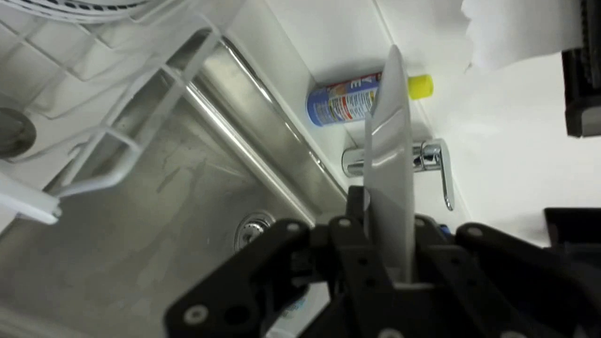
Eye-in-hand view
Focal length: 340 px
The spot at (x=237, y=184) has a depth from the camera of 57.8 centimetres.
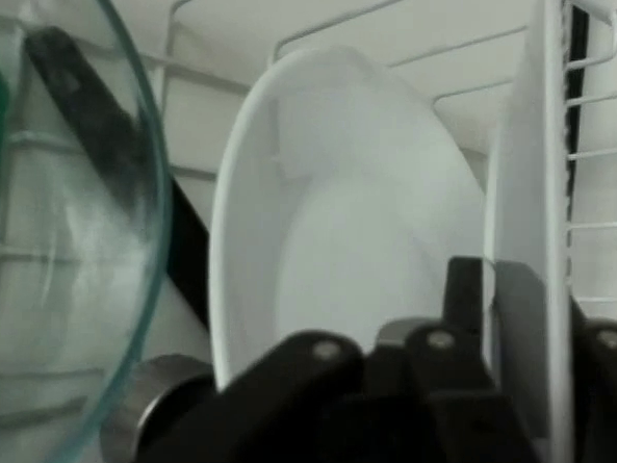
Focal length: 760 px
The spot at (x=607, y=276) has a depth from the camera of 38.7 centimetres.
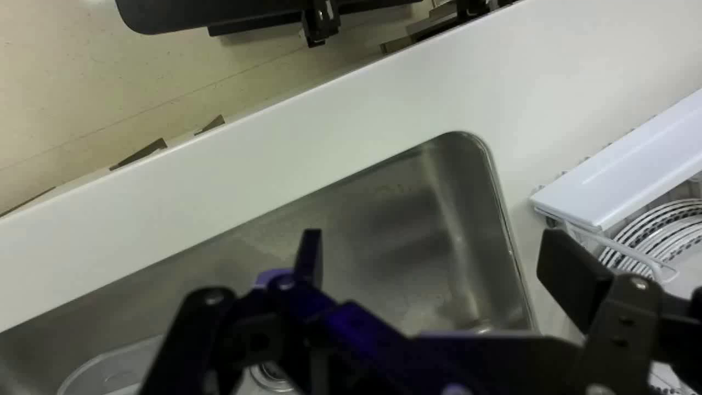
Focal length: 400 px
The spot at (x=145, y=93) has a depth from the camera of 132.0 centimetres.
